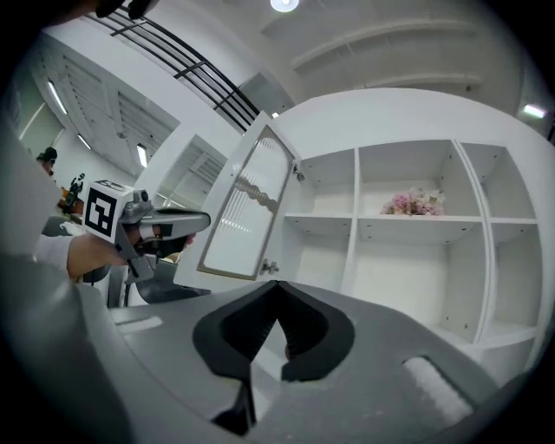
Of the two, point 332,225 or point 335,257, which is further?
point 335,257

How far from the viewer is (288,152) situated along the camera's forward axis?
1.787 ft

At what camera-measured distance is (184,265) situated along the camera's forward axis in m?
0.267

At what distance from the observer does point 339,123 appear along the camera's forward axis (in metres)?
0.898

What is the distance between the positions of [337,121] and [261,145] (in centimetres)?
94.5

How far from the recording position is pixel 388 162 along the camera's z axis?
435mm

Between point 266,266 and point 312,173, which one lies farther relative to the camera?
point 312,173

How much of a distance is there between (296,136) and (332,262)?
1.231m

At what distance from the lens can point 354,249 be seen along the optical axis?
13.11 inches

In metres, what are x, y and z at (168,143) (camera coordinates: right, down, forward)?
(-1.070, -0.744, 0.952)

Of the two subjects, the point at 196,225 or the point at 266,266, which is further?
the point at 266,266

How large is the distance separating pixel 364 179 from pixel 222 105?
2.411 m

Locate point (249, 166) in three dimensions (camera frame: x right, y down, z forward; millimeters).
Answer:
(-93, -170, 403)

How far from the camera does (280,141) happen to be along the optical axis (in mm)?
506

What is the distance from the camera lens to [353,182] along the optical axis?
631mm

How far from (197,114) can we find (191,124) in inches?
6.69

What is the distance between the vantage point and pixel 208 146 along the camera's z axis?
133.9 cm

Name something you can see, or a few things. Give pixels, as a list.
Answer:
- white open shelving [416, 230]
